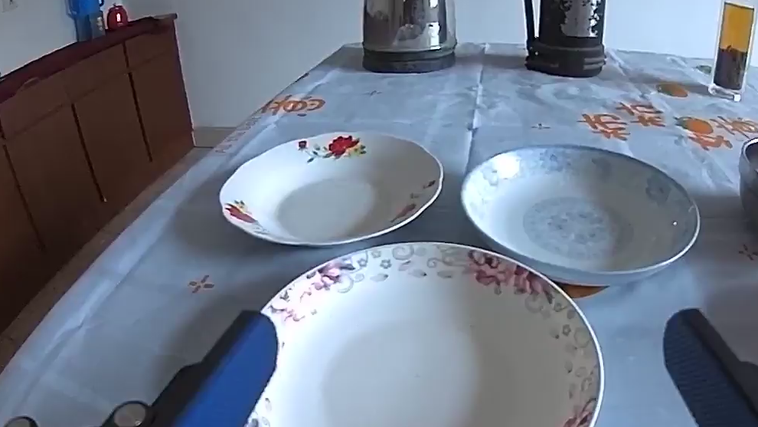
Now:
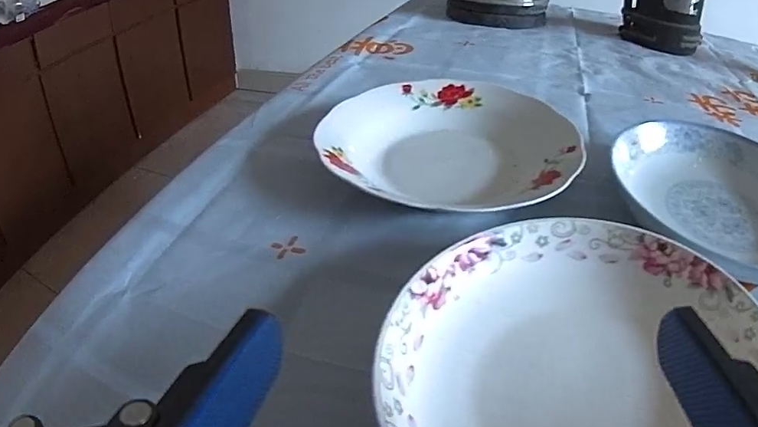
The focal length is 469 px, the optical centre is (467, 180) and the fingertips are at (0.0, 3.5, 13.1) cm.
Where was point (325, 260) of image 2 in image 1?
[228, 291]
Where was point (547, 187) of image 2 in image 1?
[401, 218]
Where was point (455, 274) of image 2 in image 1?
[311, 294]
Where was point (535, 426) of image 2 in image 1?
[369, 409]
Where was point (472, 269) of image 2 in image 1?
[326, 289]
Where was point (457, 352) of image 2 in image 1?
[310, 355]
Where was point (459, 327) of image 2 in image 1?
[313, 336]
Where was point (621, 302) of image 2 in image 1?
[454, 309]
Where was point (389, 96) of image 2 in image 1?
[287, 153]
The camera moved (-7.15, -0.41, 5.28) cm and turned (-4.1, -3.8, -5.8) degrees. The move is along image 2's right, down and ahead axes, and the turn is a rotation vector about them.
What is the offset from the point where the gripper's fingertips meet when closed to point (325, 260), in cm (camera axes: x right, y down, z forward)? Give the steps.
Match in image 1: (228, 291)
Lens distortion: too large to triangulate
Depth ≈ 24.1 cm
Right of the camera ≈ -7.6 cm
Down from the camera ≈ 4.3 cm
Offset = (right, down, depth) − fingertips = (-7.6, 4.3, 24.1) − (0.0, 3.5, 13.1) = (-7.6, 0.8, 11.0) cm
Would closing now pinch that exact spot? no
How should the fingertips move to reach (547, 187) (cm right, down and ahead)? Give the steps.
Match in image 1: (401, 218)
Lens distortion: small
Without the rotation = (401, 218) rotated by (4.1, 3.8, 5.8) degrees = (431, 179)
Disparity in x = 431 − 547 = -116 px
Pixels from centre = 431 − 467 = -36 px
Depth = (focal length × move right − pixels from centre × move ahead) ÷ disparity = (469 × (-7.15) − (-36) × 5.28) ÷ (-116) = (-3353.35 − (-190.08)) ÷ (-116) = -3163.27 ÷ (-116) = 27.3 cm
Right of the camera = (x − centre x) × depth ÷ focal length = (547 − 467) × 27.3 ÷ 469 = 4.7 cm
Down from the camera = (y − centre y) × depth ÷ focal length = (187 − 180) × 27.3 ÷ 469 = 0.4 cm
Offset = (right, down, depth) − fingertips = (4.7, 0.4, 27.3) − (0.0, 3.5, 13.1) = (4.7, -3.1, 14.2) cm
Would closing now pinch that exact spot? no
